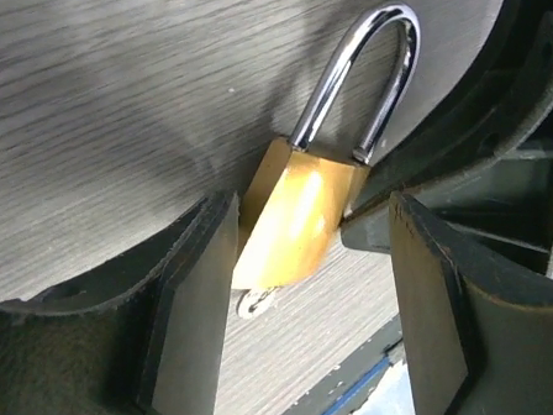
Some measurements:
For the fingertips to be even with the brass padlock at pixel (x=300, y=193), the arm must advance 1 centimeter.
